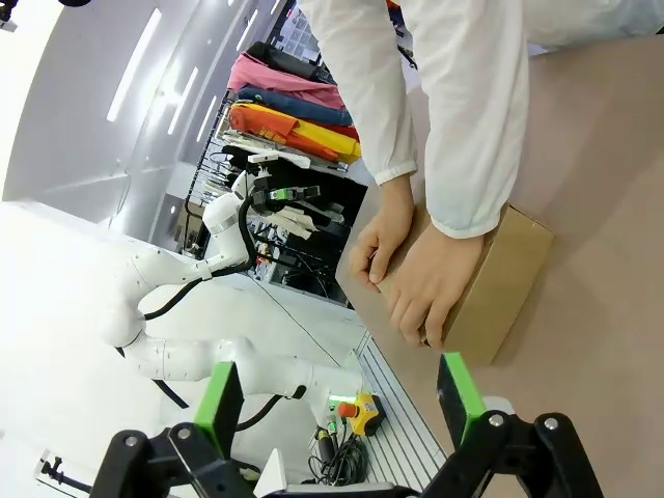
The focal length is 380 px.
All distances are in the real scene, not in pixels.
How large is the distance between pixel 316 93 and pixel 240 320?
1327 millimetres

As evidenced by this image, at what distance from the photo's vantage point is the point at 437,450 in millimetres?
636

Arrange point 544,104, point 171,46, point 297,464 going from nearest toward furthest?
point 544,104 < point 297,464 < point 171,46

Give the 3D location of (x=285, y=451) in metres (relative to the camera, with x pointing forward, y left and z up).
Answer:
(2.219, 0.308, -1.273)

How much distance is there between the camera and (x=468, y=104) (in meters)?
0.32

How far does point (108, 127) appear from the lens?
281.8 cm

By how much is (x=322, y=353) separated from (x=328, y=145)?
115.8 centimetres

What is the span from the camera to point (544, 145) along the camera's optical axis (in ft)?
1.45

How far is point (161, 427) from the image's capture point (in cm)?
205.1

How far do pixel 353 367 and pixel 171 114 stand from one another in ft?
15.62

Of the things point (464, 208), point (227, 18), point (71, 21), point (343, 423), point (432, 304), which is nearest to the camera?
point (464, 208)

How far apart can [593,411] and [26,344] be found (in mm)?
2591

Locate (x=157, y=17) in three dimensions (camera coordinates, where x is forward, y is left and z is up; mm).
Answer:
(2626, 1574, 2142)

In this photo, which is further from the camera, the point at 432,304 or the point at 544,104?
the point at 544,104

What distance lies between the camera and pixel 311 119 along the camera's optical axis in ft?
6.15

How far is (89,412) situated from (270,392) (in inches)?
70.76

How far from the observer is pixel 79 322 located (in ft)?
5.85

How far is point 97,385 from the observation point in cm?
187.2

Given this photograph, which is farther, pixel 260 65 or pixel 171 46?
pixel 171 46

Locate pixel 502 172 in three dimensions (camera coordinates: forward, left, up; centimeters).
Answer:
(34.2, -16.8, 8.3)

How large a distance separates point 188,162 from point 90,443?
18.273 feet

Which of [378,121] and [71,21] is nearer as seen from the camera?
[378,121]

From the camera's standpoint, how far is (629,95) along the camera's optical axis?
307 millimetres
